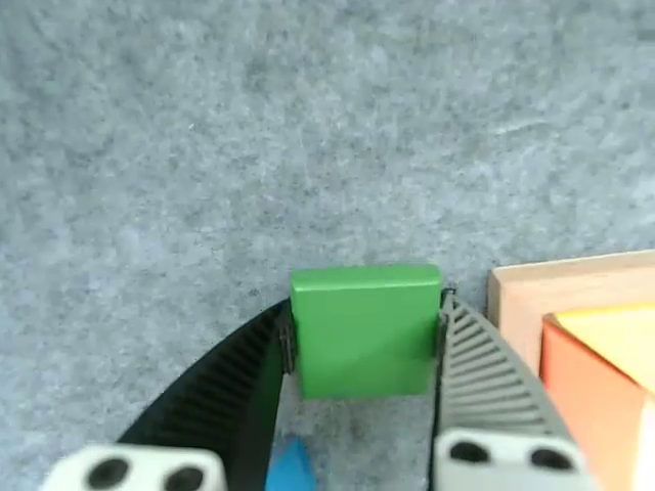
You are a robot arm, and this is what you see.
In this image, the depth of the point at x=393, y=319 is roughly 11.1 centimetres.
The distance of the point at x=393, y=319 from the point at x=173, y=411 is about 5.2 centimetres.
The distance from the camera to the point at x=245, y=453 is 8.3 centimetres.
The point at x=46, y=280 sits 10.8 centimetres from the camera.
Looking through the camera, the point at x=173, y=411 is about 8.7 centimetres away.
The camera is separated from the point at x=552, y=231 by 10.3 centimetres.
